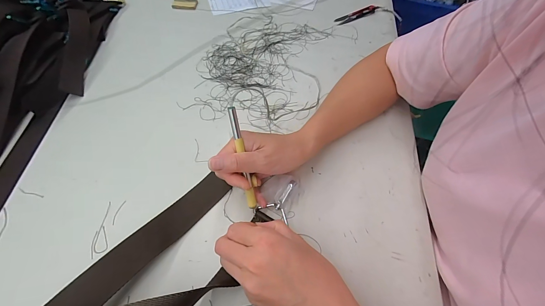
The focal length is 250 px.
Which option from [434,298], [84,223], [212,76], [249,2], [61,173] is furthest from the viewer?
[249,2]

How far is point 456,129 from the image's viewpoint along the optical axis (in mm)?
288

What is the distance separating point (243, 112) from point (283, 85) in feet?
0.306

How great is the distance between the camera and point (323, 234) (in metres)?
0.310

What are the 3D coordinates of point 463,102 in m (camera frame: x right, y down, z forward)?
(0.214, -0.057, 0.284)

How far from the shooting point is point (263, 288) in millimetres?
223

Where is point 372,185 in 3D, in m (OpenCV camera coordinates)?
(0.137, 0.044, 0.349)

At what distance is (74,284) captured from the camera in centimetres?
25.3

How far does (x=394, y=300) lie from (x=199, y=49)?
52.3 cm

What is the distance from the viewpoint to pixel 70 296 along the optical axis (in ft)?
0.811

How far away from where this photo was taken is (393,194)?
339 millimetres

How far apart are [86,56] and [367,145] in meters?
0.543

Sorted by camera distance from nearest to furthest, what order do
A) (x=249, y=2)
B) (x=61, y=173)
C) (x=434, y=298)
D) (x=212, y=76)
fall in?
(x=434, y=298) < (x=61, y=173) < (x=212, y=76) < (x=249, y=2)

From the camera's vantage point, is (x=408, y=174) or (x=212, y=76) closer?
(x=408, y=174)

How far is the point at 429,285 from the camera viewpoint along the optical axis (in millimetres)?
278

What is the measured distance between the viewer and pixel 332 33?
547 mm

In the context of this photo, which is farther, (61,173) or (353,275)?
(61,173)

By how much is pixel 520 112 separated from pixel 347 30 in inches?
16.22

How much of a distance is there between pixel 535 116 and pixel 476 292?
0.534ft

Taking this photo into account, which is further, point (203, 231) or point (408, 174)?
point (408, 174)

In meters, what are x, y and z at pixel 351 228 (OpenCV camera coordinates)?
(0.098, 0.094, 0.314)

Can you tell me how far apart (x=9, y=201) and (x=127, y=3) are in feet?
1.633

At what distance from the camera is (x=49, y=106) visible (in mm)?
409
